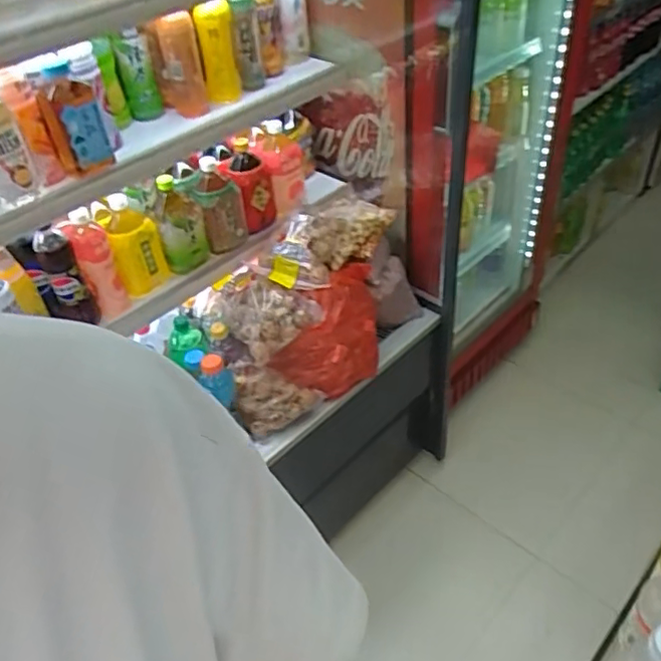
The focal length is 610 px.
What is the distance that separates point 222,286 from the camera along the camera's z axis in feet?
4.206

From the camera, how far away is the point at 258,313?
1259mm

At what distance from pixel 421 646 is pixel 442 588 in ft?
0.524

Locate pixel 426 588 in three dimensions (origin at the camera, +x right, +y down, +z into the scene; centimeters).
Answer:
(27.0, 72.5, 172.2)

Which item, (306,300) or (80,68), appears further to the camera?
(306,300)

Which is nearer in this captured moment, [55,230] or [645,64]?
[55,230]

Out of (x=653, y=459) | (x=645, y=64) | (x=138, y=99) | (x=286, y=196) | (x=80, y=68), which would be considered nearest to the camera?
(x=80, y=68)

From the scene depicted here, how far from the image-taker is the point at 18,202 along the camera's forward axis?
99.6 centimetres

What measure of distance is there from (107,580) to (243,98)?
1.213 meters

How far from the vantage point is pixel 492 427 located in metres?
2.144

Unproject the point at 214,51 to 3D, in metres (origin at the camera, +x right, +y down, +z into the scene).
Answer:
(-0.236, -0.566, 1.244)

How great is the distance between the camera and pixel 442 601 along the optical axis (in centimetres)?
169.6

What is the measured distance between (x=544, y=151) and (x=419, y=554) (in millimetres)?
1231

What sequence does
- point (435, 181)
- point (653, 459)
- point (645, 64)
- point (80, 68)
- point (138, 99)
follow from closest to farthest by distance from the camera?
point (80, 68)
point (138, 99)
point (435, 181)
point (653, 459)
point (645, 64)

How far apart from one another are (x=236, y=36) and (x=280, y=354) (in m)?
0.672

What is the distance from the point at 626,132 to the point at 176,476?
8.669ft

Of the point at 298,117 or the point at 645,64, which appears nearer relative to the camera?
the point at 298,117

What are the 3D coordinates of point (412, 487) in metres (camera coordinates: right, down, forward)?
(0.245, 0.470, 1.831)

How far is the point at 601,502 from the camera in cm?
187.8

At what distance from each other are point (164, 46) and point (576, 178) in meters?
1.567

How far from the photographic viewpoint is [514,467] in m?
2.037

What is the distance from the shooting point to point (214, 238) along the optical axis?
1.302m

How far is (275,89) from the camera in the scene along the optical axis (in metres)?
1.363
